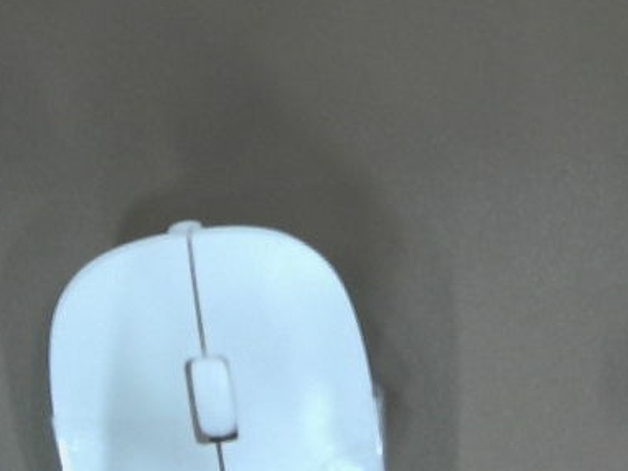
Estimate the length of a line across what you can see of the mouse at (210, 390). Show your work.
Actual span: about 5.6 cm
Edge pixels: (50, 390), (374, 390)
Span in pixels = 374 - 50 = 324 px
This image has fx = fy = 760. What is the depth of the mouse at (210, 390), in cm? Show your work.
Depth = focal length * actual span / span in pixels = 760 * 5.6 / 324 = 13.1 cm
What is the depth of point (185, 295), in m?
0.13
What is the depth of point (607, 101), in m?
0.14
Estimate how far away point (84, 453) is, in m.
0.13
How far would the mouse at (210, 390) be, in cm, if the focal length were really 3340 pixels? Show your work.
Depth = focal length * actual span / span in pixels = 3340 * 5.6 / 324 = 57.7 cm
